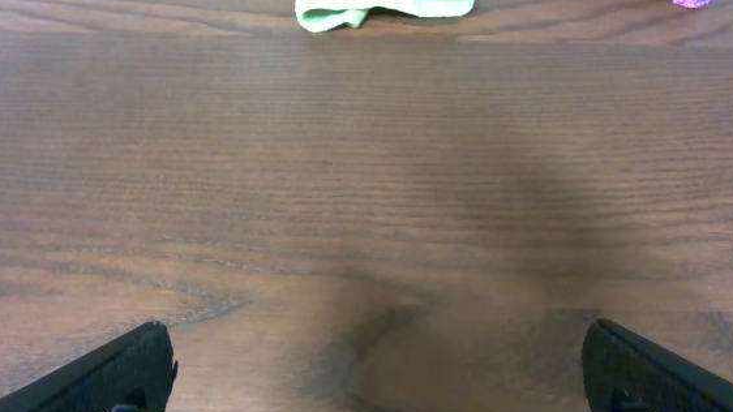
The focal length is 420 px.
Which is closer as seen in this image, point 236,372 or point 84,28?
point 236,372

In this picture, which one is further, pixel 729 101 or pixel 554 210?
pixel 729 101

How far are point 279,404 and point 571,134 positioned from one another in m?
0.207

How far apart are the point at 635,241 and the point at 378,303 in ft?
0.431

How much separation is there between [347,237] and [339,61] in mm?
123

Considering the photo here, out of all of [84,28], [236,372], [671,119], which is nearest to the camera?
[236,372]

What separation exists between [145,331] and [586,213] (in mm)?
204

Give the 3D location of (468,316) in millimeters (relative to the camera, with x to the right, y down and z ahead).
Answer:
(46, 49, 190)

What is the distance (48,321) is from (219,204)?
89mm

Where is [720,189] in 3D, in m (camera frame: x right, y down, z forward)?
(0.189, -0.009, 0.221)

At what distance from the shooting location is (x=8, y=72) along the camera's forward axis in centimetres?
26.4

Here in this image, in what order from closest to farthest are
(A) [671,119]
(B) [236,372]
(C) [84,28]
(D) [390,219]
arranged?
(B) [236,372] < (D) [390,219] < (A) [671,119] < (C) [84,28]

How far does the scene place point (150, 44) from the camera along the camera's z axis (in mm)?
276

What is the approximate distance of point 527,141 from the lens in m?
0.237

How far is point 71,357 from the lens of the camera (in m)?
0.181

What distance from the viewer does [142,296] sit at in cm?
19.4

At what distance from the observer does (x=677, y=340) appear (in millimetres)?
183

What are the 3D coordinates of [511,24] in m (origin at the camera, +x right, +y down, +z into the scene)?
(0.100, -0.125, 0.286)

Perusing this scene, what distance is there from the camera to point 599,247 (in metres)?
0.206

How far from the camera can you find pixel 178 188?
0.222 m

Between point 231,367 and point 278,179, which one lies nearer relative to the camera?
point 231,367

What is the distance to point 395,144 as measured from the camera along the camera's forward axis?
236 mm

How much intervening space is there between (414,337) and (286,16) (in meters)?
0.228
